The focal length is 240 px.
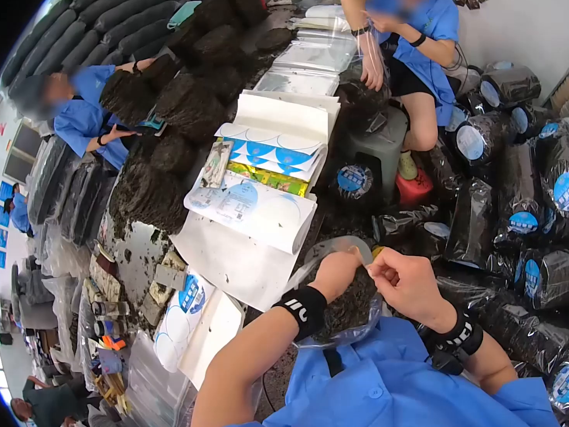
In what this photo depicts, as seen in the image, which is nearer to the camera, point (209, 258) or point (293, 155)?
point (293, 155)

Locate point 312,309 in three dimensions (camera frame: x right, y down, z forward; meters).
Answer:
(0.040, 0.148, 0.345)

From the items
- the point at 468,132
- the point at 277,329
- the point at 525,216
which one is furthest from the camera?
the point at 468,132

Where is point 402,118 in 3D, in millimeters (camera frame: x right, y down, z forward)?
(547, -471, 977)

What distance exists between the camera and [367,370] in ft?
0.929

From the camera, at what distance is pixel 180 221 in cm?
87.7

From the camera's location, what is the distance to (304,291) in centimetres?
37.0

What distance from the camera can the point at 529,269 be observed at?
454 mm

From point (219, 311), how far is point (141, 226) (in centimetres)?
59.1

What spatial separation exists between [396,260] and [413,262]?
0.91 inches

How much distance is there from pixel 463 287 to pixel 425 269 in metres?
0.801

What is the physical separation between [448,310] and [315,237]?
1171 mm

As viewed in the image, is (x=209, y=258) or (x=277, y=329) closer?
(x=277, y=329)

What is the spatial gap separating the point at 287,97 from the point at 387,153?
514 millimetres

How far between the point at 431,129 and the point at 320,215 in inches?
32.90

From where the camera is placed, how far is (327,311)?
1.636 feet

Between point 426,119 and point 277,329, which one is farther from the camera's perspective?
point 426,119

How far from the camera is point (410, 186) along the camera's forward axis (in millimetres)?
1168

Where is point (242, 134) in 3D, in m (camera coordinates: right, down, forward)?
(-0.155, -0.274, 0.796)

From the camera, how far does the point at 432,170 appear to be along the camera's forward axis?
3.366 ft

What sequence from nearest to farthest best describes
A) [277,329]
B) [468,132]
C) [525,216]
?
[277,329]
[525,216]
[468,132]

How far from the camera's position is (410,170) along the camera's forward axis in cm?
113.8

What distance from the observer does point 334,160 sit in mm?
1274
